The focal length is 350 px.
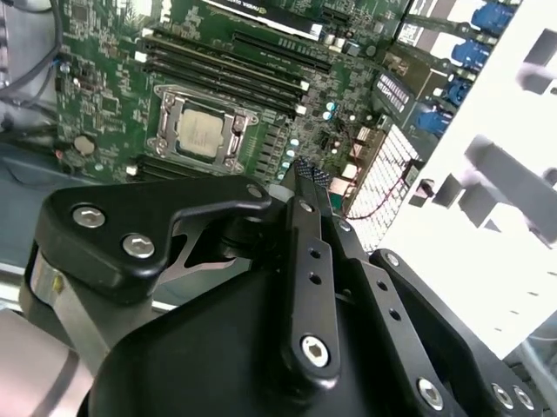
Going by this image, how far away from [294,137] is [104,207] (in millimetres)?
282

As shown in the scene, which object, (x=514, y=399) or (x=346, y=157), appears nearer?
(x=514, y=399)

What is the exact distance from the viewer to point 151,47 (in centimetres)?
29.7

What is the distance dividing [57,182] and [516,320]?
63.2 centimetres

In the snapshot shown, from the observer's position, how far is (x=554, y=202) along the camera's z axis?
0.870 ft

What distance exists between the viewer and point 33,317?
0.082 meters

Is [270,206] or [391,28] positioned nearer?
[270,206]

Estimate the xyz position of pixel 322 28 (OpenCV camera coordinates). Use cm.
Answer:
(3.2, -12.4, 23.9)

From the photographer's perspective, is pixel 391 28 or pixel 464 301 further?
pixel 464 301

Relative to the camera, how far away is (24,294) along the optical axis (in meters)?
0.082

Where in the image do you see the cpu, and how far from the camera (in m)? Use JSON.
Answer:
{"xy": [201, 135], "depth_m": 0.339}

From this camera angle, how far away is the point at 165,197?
3.53 inches

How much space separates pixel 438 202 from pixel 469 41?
19.9 cm

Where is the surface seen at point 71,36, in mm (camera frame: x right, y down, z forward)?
(-183, -152, 304)

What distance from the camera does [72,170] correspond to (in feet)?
1.192

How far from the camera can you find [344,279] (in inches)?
3.95

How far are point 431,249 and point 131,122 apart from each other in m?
0.383

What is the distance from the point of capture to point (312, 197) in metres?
0.133
